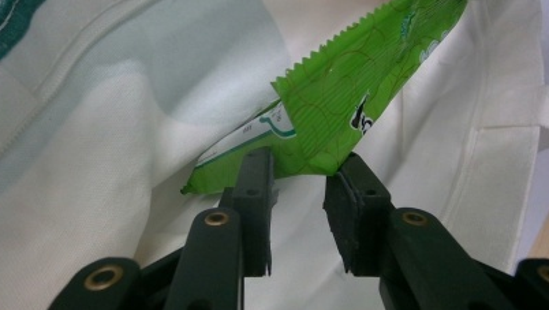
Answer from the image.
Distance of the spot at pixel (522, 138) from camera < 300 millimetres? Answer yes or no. Yes
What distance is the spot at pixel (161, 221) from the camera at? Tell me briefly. Roughly 170 millimetres from the viewpoint.
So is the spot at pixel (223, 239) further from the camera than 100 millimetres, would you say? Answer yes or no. No
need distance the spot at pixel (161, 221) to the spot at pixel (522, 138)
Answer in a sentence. They're about 190 millimetres apart.
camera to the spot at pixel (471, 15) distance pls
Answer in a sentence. I'd say 191 millimetres.
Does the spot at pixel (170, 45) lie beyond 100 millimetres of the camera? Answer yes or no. Yes
